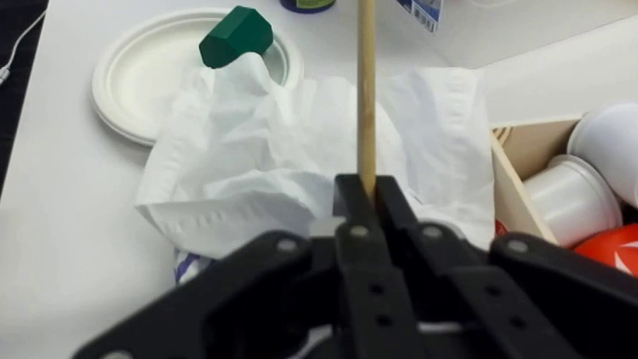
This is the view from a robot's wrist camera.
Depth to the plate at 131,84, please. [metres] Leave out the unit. 0.364
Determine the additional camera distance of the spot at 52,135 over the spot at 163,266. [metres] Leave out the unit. 0.056
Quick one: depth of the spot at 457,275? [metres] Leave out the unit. 0.107
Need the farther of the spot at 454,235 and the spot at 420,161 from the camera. spot at 420,161
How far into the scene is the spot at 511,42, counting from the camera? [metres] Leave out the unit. 0.393
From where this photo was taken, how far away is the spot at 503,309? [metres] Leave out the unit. 0.097
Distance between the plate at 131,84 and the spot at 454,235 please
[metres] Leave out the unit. 0.299
